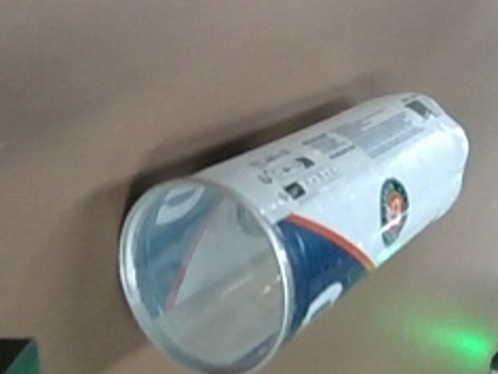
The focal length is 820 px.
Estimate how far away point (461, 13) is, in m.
0.615
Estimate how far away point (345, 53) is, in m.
0.454
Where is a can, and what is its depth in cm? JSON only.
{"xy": [330, 222], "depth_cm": 32.0}
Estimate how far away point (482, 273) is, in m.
0.829
